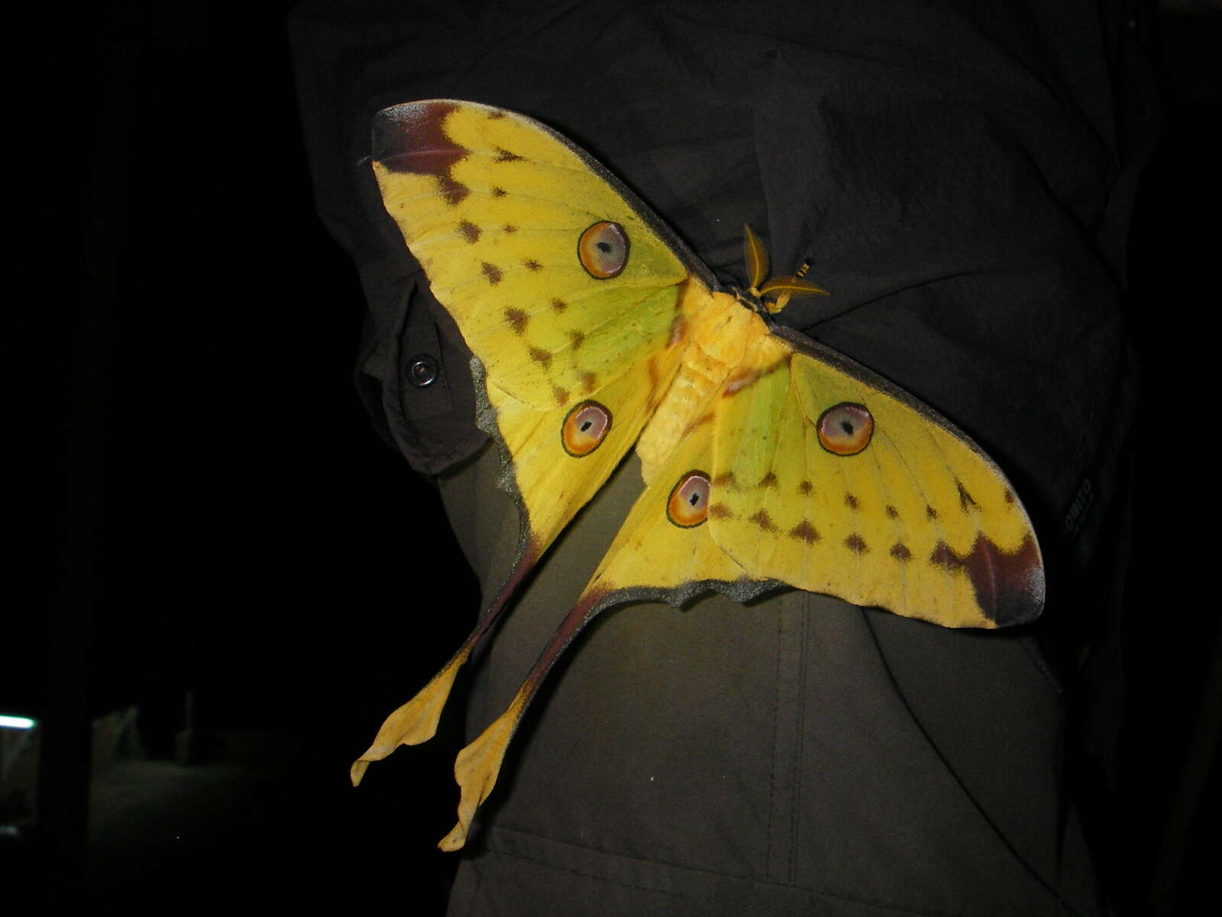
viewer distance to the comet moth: 20.3 centimeters
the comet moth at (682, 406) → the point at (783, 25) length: 7.4 centimeters
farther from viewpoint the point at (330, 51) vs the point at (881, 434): the point at (330, 51)
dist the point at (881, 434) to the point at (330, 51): 14.6 centimeters
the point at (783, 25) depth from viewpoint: 20.2 centimeters
